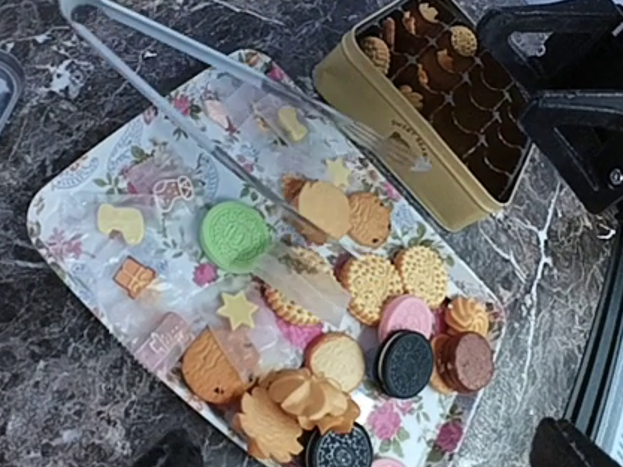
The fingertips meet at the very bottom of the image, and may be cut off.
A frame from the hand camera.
the flowery tray @ (420,430) depth value: 31.7 cm
the tan round cookie @ (420,266) lateral position vs fingertips: Right 4.0 cm
end effector approach distance the tan round cookie @ (420,266): 24.7 cm
the flowery tray @ (420,430) left/right of gripper: Right
